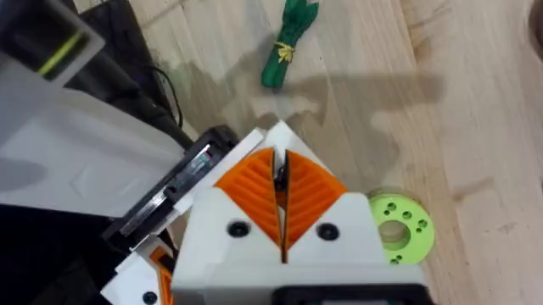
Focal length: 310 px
Depth of the lime-green disc @ (399,228) from the viewer? No need to be exact. Reply in plain English. -> The lime-green disc @ (399,228) appears at a camera distance of 37 centimeters.
how far away is the green vegetable @ (288,42) from the camera in this shot
No need to be exact. Reply in plain English. -> Measured from the camera, the green vegetable @ (288,42) is 34 centimeters away.
Going by depth from the camera, is the black slotted holder @ (170,191) the nearer one relative to the spot at pixel (253,226)? (Y/N) -> N
How far away does the spot at pixel (478,69) sit from the point where this was shot? No need to be exact. Reply in plain English. -> The z-distance from the camera to the spot at pixel (478,69) is 32 centimeters.
Verify: the spot at pixel (441,254) has smaller depth from the camera than the spot at pixel (187,158). (Y/N) -> N
